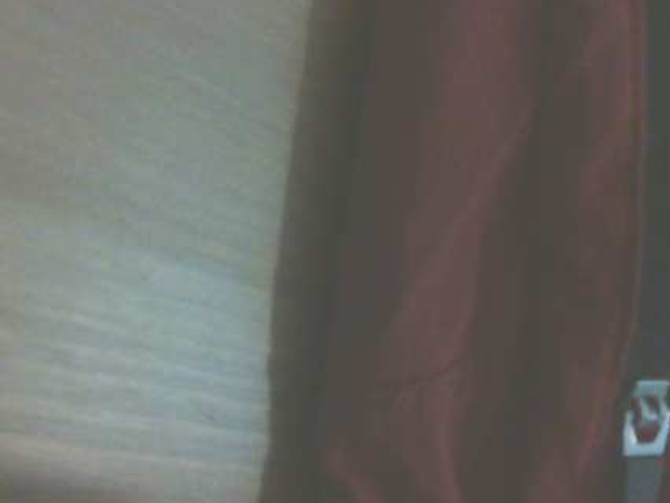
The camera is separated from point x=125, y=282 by 0.110 m.
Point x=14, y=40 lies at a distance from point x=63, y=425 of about 0.043 m.
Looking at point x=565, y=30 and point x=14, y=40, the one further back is point x=565, y=30.
